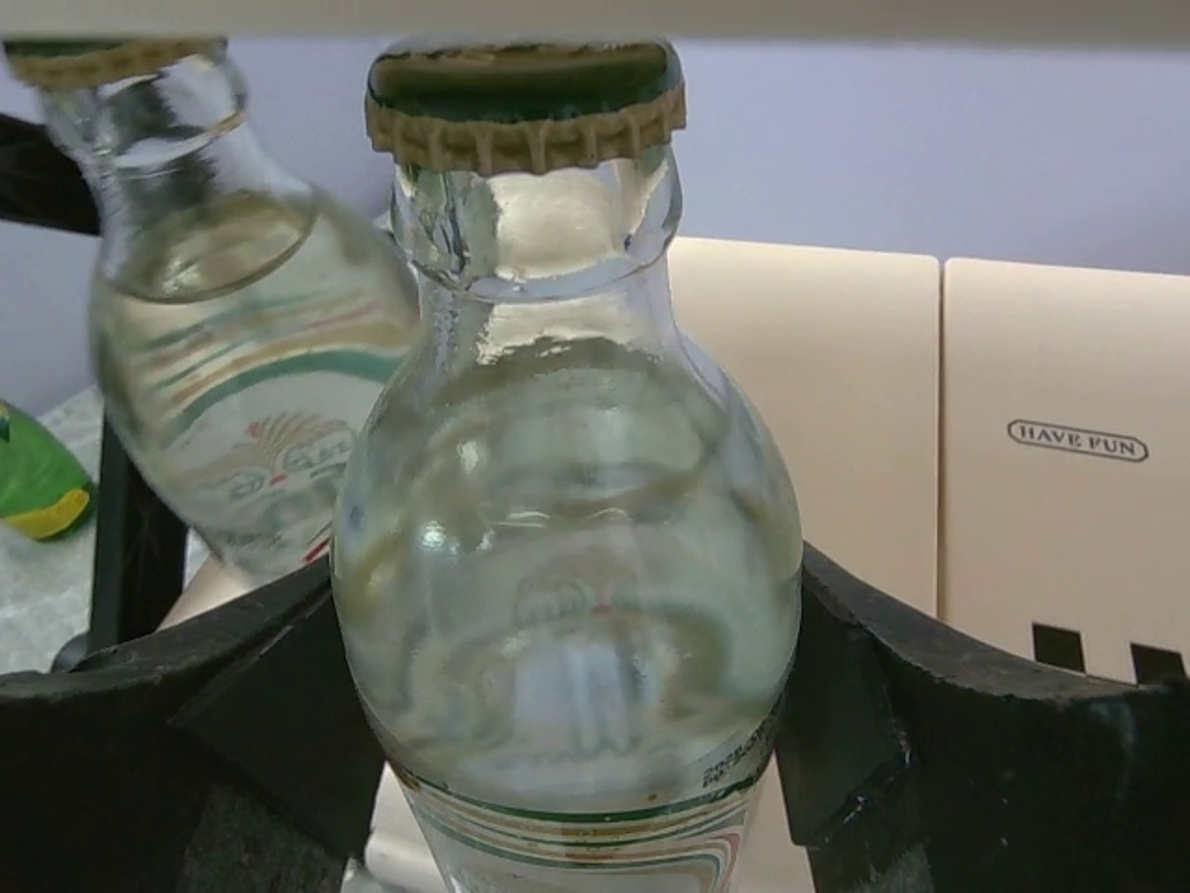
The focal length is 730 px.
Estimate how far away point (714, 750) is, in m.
0.088
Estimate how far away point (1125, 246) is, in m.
0.427
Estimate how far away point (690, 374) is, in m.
0.089
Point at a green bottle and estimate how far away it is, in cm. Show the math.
Position in the image: (47, 492)
Edge pixels: (47, 430), (47, 540)
Size in pixels = 540 - 430 = 110 px
Real size ≈ 8.4 cm
Distance = focal length × real size / size in pixels = 730 × 8.4 / 110 = 55.7 cm
